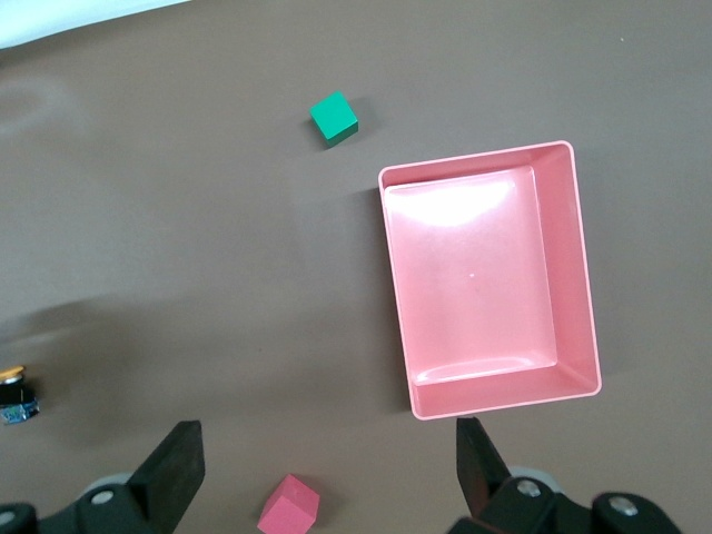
Question: need distance the pink tray near [473, 284] to the pink cube near [288, 507]
In inches, please.
Answer: 16.1 inches

Question: Is the green cube near [334, 117] nearer than 10 inches to the camera or not?
Answer: No

Question: Estimate depth: pixel [441, 358]. In inches, please.
Answer: 25.1 inches

Question: Tell me the distance from the viewpoint to the pink cube near [288, 507]. In inches, please.
Answer: 23.4 inches

Question: how far the green cube near [334, 117] from the button near [12, 391]
In inches, please.
Answer: 24.0 inches

